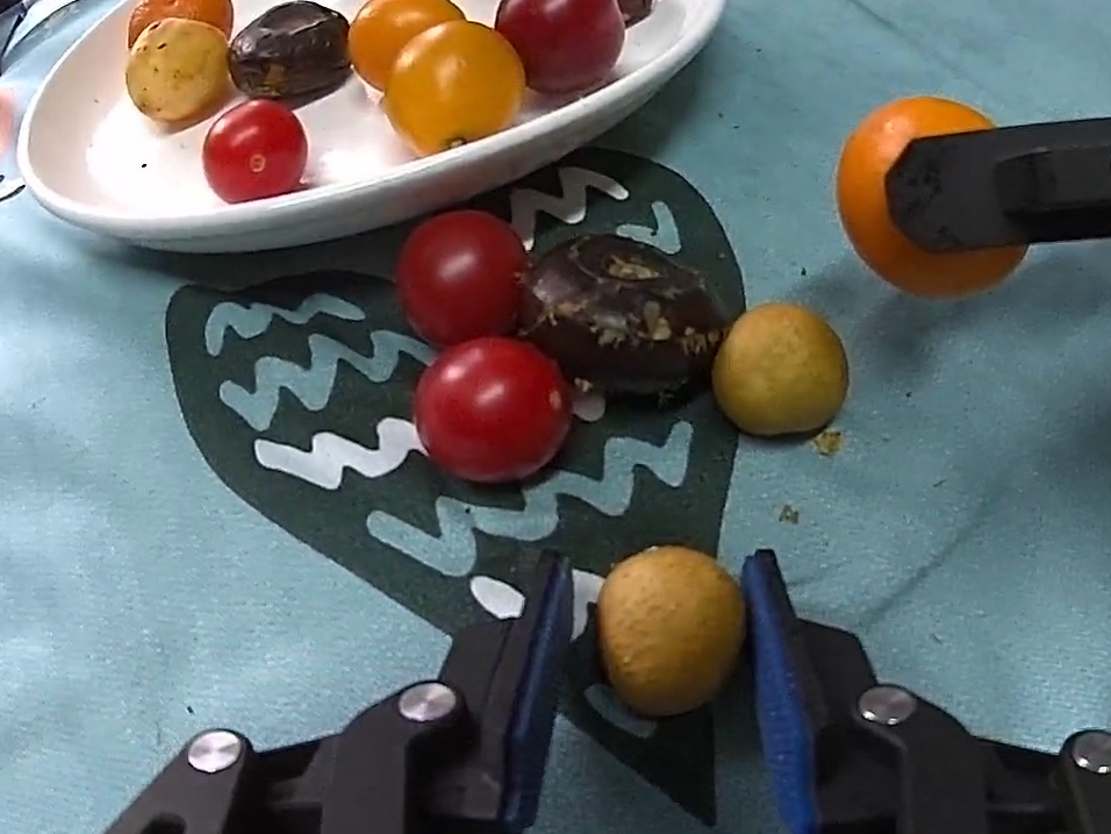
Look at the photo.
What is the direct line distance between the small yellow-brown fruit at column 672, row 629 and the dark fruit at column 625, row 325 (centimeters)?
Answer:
5.7 centimeters
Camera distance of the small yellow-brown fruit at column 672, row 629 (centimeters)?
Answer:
10.4 centimeters
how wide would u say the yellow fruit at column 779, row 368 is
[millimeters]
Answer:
27 millimeters
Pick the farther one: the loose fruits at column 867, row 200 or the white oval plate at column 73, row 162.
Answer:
the white oval plate
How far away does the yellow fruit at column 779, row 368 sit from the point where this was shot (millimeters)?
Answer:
134 millimeters
